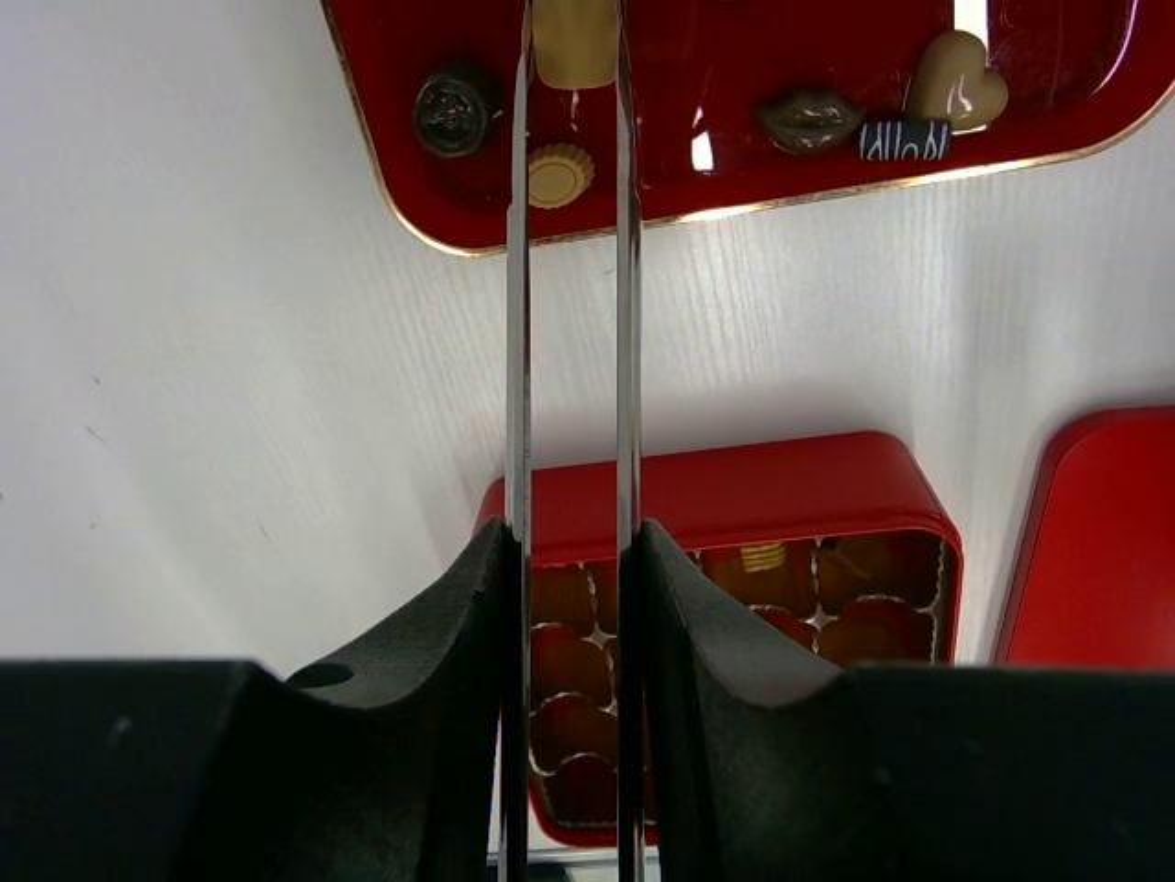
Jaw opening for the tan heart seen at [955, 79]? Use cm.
2.8 cm
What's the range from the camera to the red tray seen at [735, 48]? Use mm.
219 mm
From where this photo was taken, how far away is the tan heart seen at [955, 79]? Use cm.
20.9 cm
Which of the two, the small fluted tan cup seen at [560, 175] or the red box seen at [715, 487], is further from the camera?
the red box
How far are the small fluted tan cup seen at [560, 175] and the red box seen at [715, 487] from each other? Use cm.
12.4 cm
